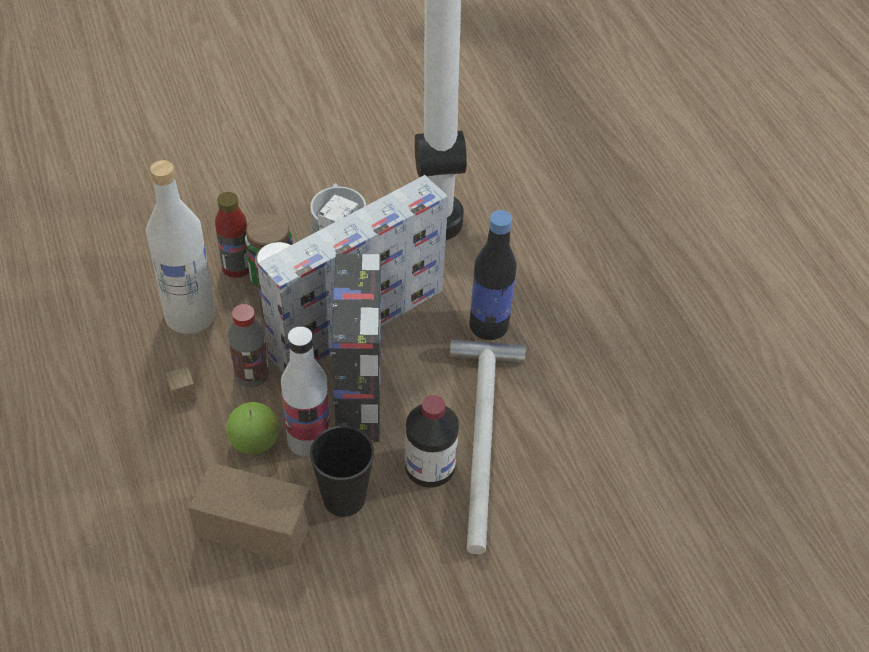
How far is pixel (195,307) to the block at (181,385)?
That's roughly 0.13 metres.
How far does the bottle at (248,348) lie from the point of view of this shot?
Around 1.64 metres.
Work out which of the block at (181,385) and pixel (316,120) is closer to the camera.
The block at (181,385) is the nearer one.
